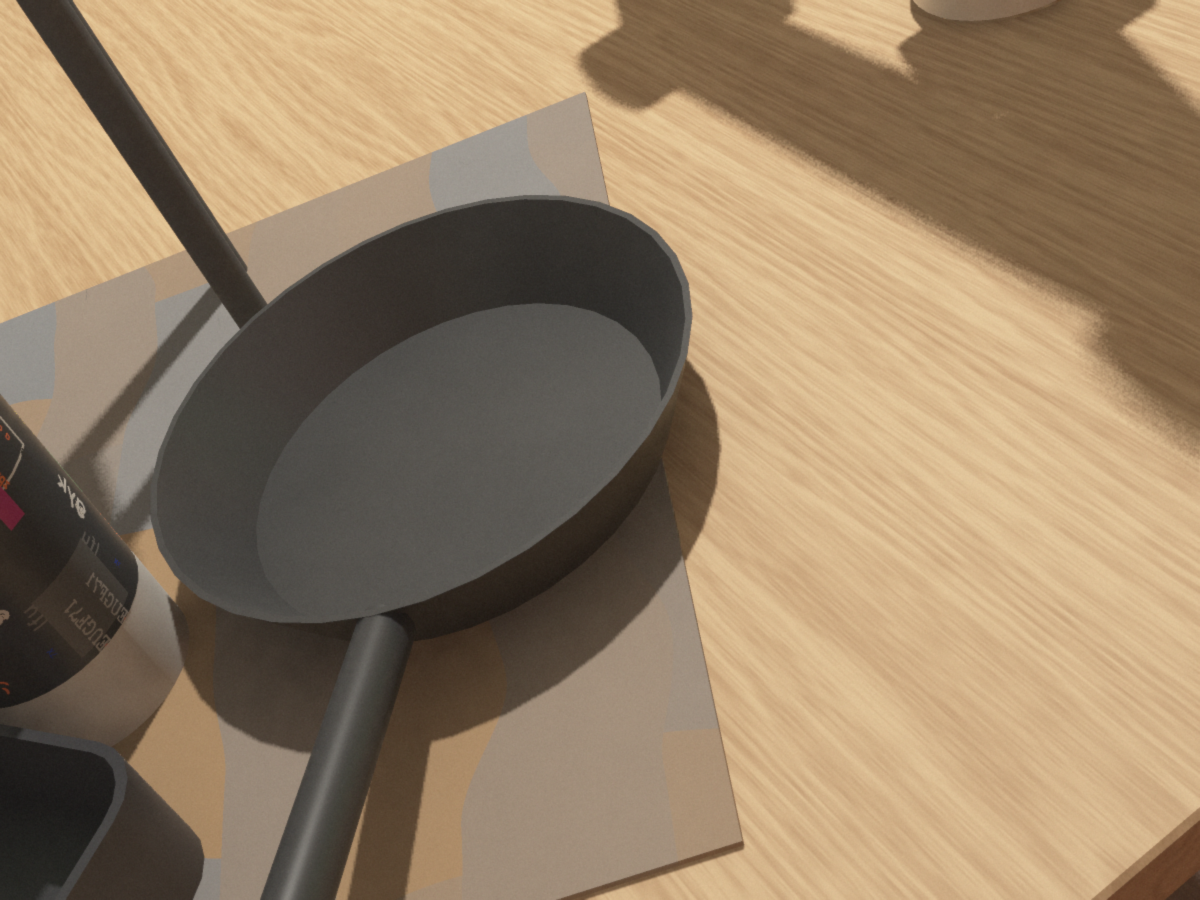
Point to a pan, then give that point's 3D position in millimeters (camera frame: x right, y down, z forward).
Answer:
(421, 454), at (-76, 2, 723)

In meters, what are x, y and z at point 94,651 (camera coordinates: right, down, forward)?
(-0.194, 0.077, 0.650)

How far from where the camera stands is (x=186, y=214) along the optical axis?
0.776 metres

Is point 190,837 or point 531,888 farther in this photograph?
point 190,837

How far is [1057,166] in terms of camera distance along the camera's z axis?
0.713m

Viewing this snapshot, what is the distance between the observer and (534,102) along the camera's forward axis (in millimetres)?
905

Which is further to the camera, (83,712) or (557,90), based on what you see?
(557,90)

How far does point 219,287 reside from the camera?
2.640 ft

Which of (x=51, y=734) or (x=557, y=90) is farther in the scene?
(x=557, y=90)

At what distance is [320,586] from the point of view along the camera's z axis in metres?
0.687

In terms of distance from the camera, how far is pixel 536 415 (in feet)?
2.339

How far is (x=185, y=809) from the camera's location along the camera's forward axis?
63.4cm

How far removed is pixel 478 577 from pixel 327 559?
0.122m

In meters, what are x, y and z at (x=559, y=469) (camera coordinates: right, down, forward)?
(-0.016, 0.008, 0.684)

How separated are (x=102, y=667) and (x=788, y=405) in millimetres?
287

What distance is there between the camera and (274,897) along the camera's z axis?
499 mm

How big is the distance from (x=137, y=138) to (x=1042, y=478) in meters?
0.418

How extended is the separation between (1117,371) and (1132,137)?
5.46 inches
